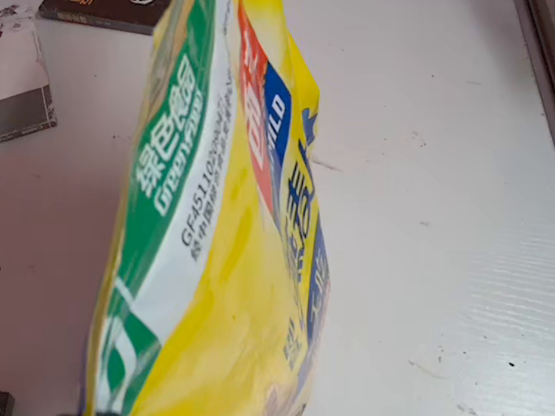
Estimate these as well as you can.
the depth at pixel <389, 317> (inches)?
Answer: 15.3in
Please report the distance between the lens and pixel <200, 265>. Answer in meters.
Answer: 0.125m
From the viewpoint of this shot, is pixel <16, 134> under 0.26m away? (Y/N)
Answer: N
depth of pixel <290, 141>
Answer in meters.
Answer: 0.242m
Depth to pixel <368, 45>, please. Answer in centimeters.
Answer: 52.8cm
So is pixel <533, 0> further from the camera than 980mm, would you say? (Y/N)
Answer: N
